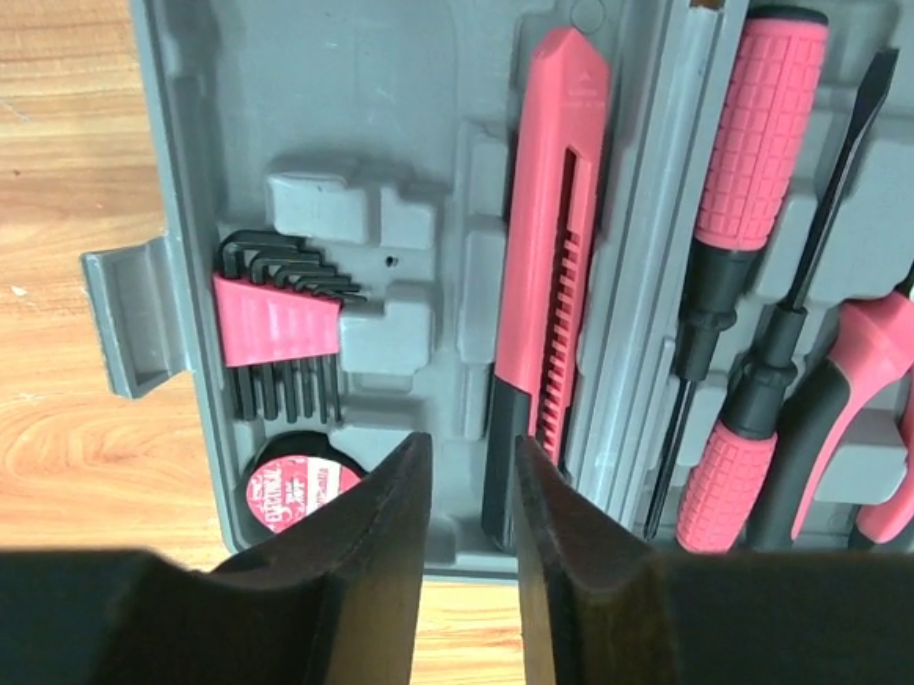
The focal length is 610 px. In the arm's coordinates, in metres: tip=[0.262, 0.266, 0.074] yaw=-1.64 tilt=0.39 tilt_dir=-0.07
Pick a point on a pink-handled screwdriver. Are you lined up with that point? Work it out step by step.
Pink-handled screwdriver: at (782, 43)
Spot straight below the gripper: (477, 365)
Error right in the image ≈ 0.070 m
Error up in the image ≈ 0.089 m
Image right, in the arm's axes = (cos(yaw), sin(yaw)) = (cos(-1.64), sin(-1.64)) = (-0.069, -0.998)
Image up, in the arm's axes = (-sin(yaw), cos(yaw)) = (0.998, -0.069)
Move = error right · image right + error up · image up = 0.070 · (-0.069, -0.998) + 0.089 · (0.998, -0.069) = (0.084, -0.076) m
New position = tip + move = (0.262, 0.266) + (0.084, -0.076) = (0.346, 0.190) m
Distance to move = √(0.084² + (-0.076)²) = 0.113 m
Lined up (within 0.02 m)? 0.113 ≥ 0.02, so no
